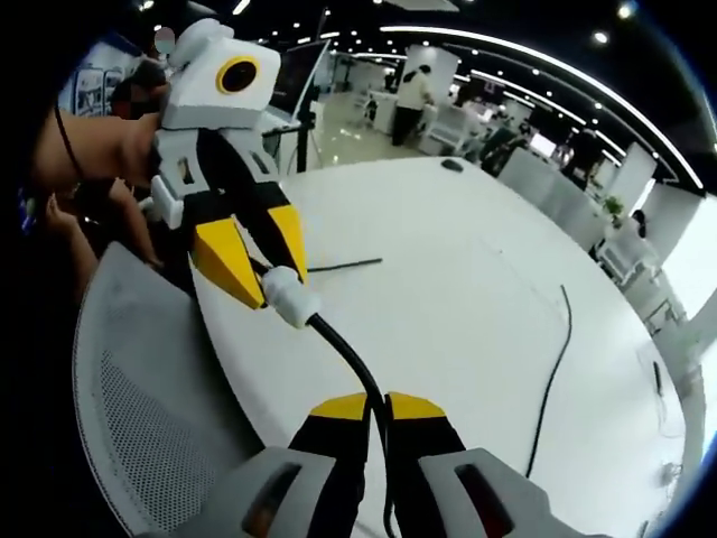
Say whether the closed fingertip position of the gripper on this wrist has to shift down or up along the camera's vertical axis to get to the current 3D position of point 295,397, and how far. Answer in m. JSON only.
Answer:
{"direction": "down", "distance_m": 0.078}

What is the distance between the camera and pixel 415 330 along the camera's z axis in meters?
0.34

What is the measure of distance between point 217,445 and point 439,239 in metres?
0.54

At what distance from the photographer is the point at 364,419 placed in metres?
0.08

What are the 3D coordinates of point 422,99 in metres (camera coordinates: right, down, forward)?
(0.746, -2.480, 2.538)

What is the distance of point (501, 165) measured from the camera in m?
1.98

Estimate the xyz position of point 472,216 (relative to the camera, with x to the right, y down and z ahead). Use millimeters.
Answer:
(292, -174, 611)

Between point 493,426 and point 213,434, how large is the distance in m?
0.35

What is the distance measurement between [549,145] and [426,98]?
1.85m

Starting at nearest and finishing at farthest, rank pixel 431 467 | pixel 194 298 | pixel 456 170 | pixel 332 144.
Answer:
pixel 431 467 → pixel 194 298 → pixel 456 170 → pixel 332 144

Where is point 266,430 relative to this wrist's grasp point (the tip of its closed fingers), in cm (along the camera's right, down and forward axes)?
(-12.0, 11.0, 8.3)

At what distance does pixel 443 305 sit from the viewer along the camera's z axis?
37.9cm

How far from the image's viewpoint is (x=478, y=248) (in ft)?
1.69

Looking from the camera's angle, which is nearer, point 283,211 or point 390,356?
point 283,211

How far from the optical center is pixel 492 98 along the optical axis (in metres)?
2.25

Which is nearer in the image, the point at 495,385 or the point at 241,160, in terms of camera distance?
the point at 241,160

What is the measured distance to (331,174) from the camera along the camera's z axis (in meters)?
0.62

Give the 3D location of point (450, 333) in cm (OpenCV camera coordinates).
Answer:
(12.6, 8.5, 34.5)

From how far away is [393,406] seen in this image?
0.287 ft

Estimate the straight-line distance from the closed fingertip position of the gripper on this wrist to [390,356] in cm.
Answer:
18.5

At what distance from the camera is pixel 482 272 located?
45.5 cm

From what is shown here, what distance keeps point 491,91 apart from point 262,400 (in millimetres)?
3790

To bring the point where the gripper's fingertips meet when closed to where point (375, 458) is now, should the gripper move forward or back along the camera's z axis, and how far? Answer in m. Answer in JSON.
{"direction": "forward", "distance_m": 0.084}

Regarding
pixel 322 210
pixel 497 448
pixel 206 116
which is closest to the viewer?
pixel 206 116

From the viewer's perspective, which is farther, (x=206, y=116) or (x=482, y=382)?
(x=482, y=382)

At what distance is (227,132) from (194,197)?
0.07 meters

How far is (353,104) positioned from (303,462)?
5.19 meters
